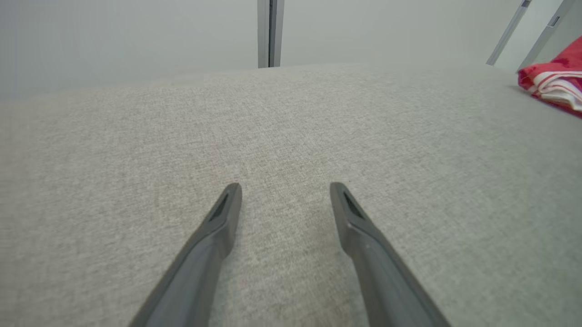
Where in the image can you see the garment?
(552,81)

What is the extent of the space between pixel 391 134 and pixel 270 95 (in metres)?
0.113

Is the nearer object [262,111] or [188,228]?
[188,228]

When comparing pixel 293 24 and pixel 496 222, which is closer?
pixel 496 222

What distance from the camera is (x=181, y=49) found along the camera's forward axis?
0.471m

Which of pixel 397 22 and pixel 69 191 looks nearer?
pixel 69 191

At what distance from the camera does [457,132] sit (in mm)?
187

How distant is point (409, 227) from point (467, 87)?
11.23 inches

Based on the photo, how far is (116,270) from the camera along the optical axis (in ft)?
0.278

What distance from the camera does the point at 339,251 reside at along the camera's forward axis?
99 millimetres

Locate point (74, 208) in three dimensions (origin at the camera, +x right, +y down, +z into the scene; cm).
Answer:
(-10.4, 1.7, 10.3)

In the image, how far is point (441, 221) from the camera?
115 mm

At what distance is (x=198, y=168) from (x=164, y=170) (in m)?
0.019

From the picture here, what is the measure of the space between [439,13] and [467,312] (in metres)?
0.917

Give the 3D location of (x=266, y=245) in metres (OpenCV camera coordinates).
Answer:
(-0.011, 0.032, 0.098)

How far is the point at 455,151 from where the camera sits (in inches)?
6.46

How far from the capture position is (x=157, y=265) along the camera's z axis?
0.087 meters

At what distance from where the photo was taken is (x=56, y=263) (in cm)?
8.4
